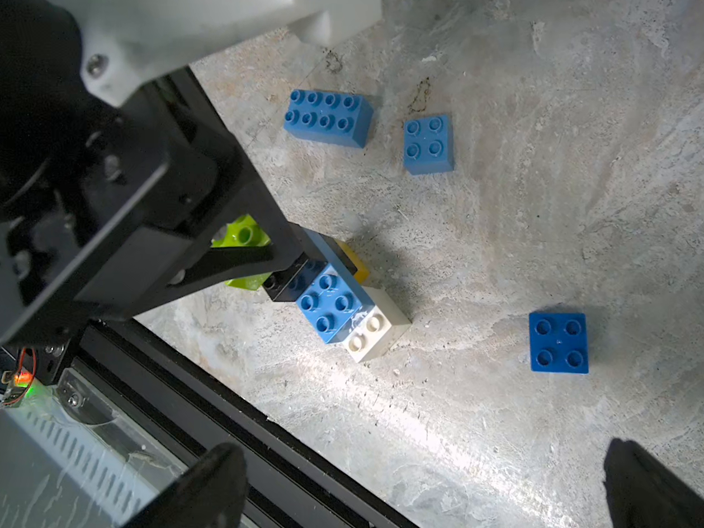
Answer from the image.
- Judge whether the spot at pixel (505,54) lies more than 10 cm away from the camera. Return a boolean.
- True
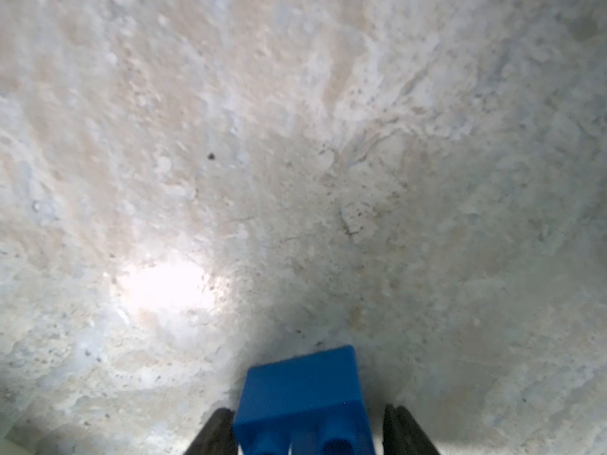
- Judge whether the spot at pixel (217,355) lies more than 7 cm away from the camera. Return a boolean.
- True
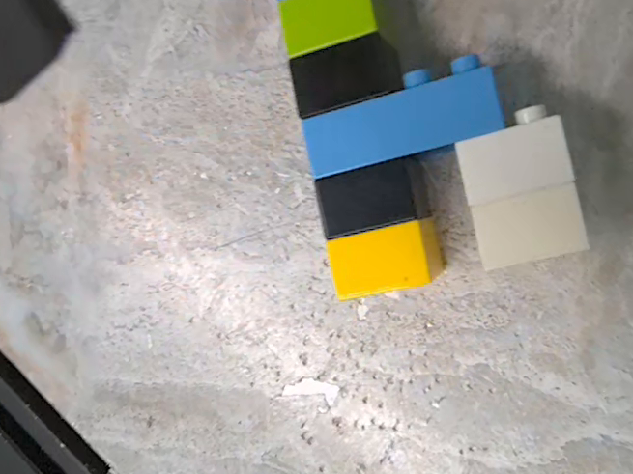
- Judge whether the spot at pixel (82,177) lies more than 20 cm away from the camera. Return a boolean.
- True
